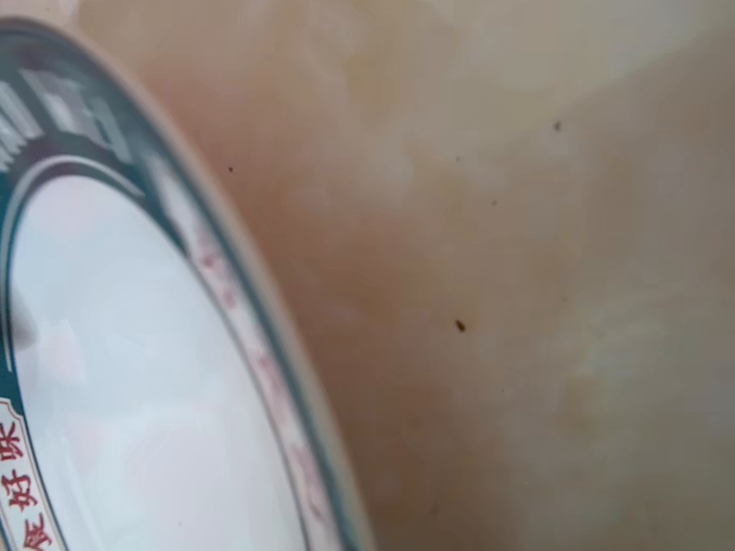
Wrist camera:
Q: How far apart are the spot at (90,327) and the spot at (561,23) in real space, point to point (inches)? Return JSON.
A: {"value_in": 4.7}
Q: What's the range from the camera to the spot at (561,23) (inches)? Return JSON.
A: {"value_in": 3.3}
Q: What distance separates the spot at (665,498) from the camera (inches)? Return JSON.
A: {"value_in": 3.0}
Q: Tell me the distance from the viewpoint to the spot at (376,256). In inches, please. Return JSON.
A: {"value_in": 3.9}
